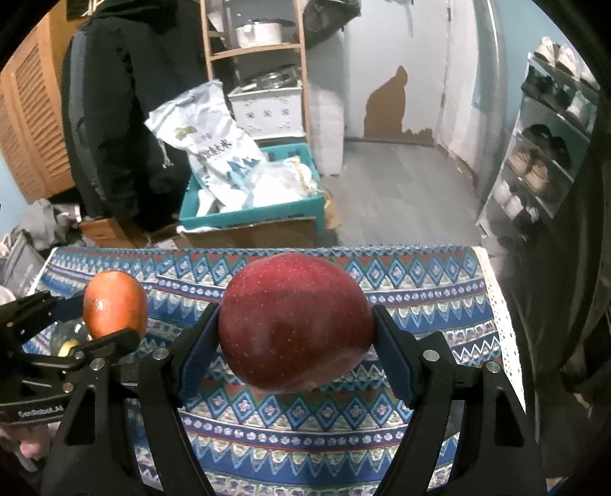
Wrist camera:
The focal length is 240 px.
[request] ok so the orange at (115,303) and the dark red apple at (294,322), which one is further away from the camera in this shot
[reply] The orange
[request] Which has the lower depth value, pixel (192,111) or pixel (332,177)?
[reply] Pixel (192,111)
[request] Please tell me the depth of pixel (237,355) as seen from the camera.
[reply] Roughly 8.4 cm
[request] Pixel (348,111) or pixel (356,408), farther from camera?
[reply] Pixel (348,111)
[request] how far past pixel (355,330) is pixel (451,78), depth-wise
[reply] Roughly 91.9 cm
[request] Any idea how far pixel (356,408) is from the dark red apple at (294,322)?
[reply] Roughly 25.7 cm
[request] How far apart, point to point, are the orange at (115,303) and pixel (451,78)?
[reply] Roughly 186.5 cm
